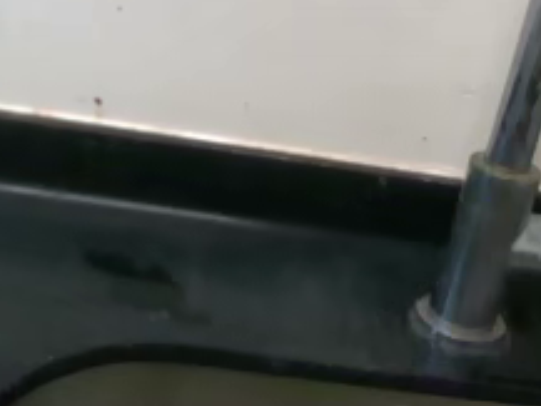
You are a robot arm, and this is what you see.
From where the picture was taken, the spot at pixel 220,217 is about 19.6 inches away.
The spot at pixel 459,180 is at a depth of 19.3 inches.
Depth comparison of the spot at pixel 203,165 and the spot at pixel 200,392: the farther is the spot at pixel 203,165.
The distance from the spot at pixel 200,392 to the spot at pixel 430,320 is 5.2 inches.
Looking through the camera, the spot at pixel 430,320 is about 16.6 inches away.
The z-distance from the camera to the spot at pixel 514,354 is 16.3 inches.
